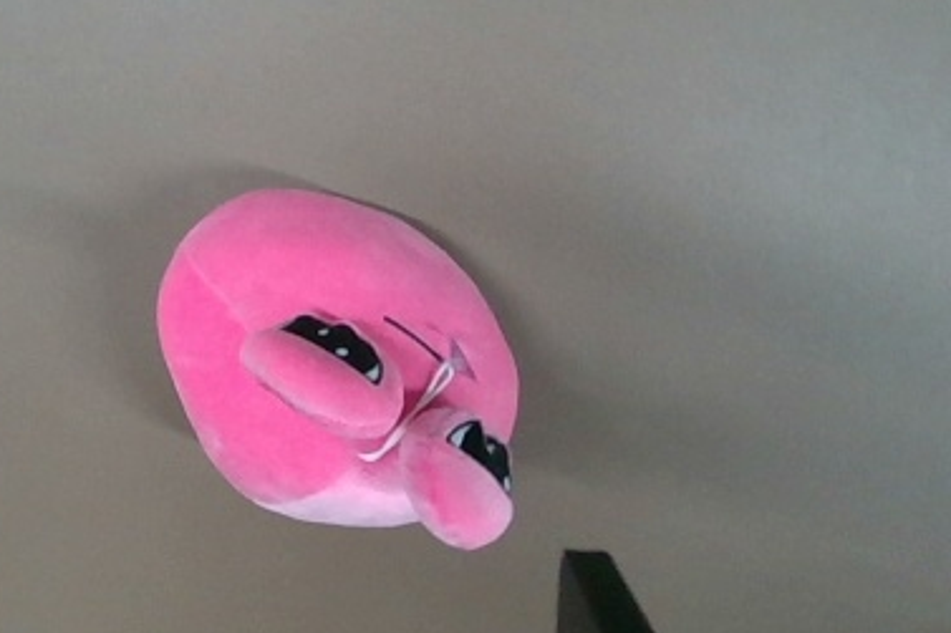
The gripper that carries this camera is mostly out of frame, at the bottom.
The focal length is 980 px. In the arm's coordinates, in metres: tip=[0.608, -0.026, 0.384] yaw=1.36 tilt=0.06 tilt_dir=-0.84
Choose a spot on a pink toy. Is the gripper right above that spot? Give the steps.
Pink toy: pixel (334, 349)
Going straight down, the gripper lands at: (325, 325)
Error right in the picture ~ 0.005 m
Error up in the picture ~ -0.007 m
Picture right, in the arm's axes = (cos(yaw), sin(yaw)) = (cos(1.36), sin(1.36)) = (0.209, 0.978)
Picture up, in the arm's axes = (-sin(yaw), cos(yaw)) = (-0.978, 0.209)
Move = error right * picture right + error up * picture up = 0.005 * (0.209, 0.978) + (-0.007) * (-0.978, 0.209) = (0.008, 0.003) m
Target = tip + move = (0.608, -0.026) + (0.008, 0.003) = (0.616, -0.023) m
Length of the move = sqrt(0.008**2 + 0.003**2) = 0.009 m
Lined up (within 0.02 m)? 0.009 < 0.02, so yes
